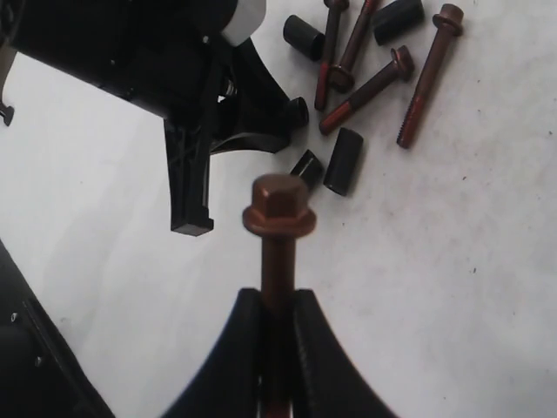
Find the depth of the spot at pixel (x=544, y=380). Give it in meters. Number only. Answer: 0.206
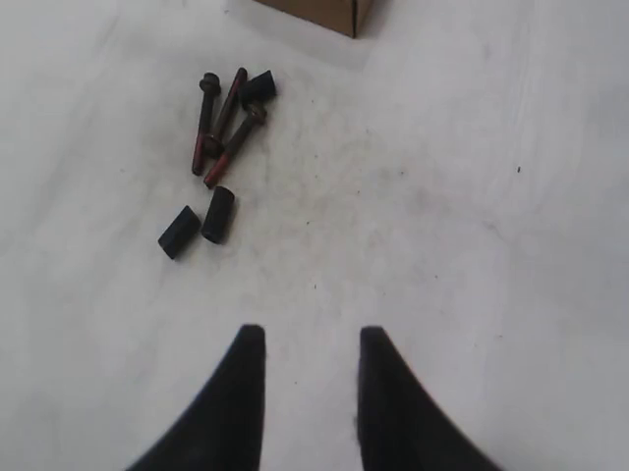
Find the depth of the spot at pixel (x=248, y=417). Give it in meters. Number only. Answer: 0.093
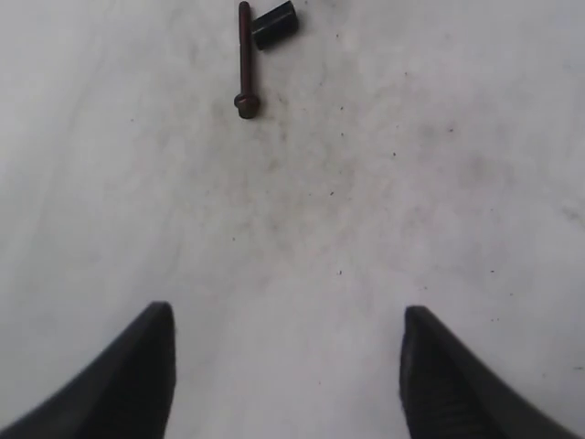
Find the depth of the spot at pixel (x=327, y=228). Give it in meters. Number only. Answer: 0.285
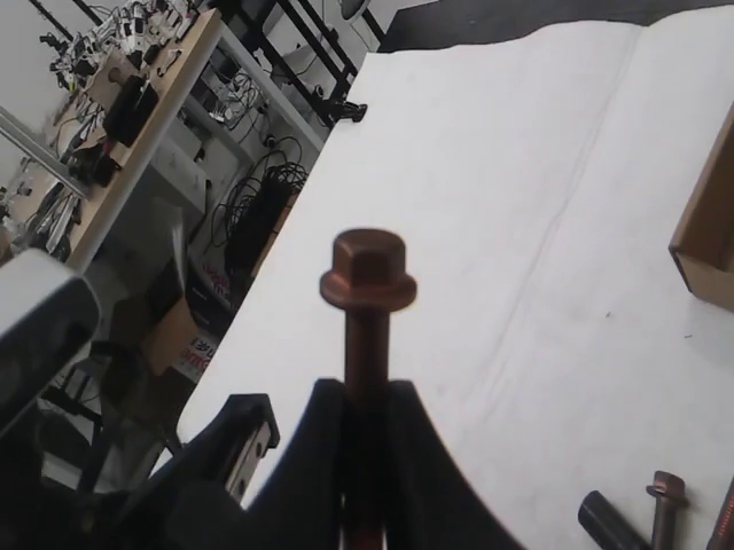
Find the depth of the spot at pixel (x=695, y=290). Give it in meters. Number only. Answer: 0.304
